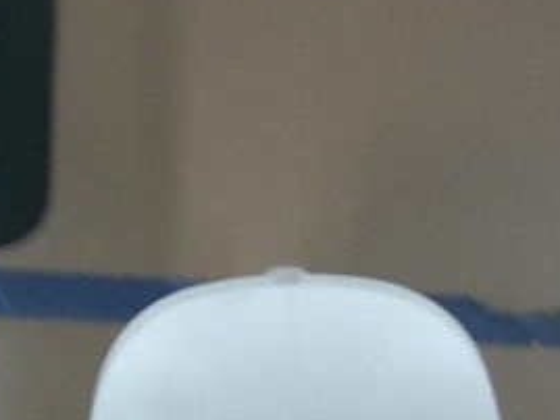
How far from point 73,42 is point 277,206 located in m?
0.050

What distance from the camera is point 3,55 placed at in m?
0.178

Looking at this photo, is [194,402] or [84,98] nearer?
[194,402]

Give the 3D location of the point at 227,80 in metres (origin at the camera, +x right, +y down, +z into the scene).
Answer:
(-0.010, -0.025, 0.183)

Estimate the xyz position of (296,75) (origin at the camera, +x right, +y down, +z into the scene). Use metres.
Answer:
(0.003, -0.026, 0.184)

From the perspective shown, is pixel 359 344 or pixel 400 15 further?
pixel 400 15

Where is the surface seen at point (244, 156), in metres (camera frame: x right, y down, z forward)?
(-0.007, -0.010, 0.186)

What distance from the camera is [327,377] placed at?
130 mm

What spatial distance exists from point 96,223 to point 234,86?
0.124ft

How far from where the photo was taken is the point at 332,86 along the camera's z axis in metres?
0.185

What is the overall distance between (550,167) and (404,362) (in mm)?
77

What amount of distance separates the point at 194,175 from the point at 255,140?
1.4cm

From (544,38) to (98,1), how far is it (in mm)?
84

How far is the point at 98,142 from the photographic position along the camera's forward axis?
0.600 ft

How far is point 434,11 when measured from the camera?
18.4cm

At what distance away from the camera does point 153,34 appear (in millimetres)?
180

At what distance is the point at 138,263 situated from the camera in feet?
0.618

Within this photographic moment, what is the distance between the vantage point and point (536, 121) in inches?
7.49

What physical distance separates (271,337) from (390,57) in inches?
2.96

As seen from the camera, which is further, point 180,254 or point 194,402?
point 180,254

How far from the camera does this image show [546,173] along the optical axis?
0.193 metres
